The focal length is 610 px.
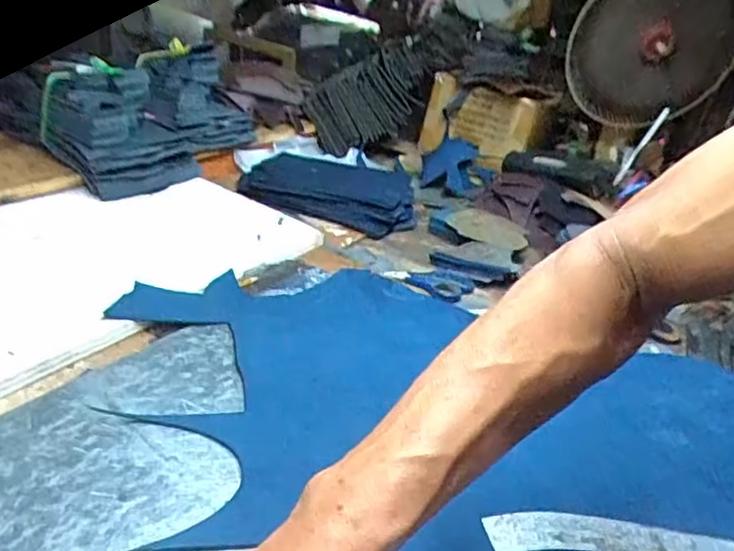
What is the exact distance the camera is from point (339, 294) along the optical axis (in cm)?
75.5

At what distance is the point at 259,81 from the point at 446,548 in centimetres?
104.3

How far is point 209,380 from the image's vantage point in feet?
1.91

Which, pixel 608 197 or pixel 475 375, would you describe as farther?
pixel 608 197

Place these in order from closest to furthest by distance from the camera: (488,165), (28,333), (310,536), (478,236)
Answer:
(310,536), (28,333), (478,236), (488,165)

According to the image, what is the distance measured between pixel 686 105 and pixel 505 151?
1.362 ft

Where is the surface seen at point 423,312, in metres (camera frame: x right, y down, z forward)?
(0.069, 0.045, 0.750)

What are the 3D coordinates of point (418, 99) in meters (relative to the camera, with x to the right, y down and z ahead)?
(0.115, -0.397, 1.374)

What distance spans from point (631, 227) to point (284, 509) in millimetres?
314

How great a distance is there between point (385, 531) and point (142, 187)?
29.87 inches

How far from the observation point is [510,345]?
1.089 ft

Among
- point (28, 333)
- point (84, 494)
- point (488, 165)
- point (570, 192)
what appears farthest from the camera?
point (488, 165)

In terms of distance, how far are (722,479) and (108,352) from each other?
58.2 cm

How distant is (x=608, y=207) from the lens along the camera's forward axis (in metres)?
1.19

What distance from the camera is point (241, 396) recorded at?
568mm

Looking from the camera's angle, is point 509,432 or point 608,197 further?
point 608,197

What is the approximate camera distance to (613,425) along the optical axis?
55.9cm

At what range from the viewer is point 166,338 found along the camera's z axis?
0.64 metres

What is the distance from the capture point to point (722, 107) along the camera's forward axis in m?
1.44

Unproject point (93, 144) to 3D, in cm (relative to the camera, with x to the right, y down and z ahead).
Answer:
(-38.4, -18.4, 85.6)

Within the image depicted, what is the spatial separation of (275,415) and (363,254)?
0.42 metres

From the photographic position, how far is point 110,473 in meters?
0.47

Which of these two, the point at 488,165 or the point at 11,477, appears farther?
the point at 488,165
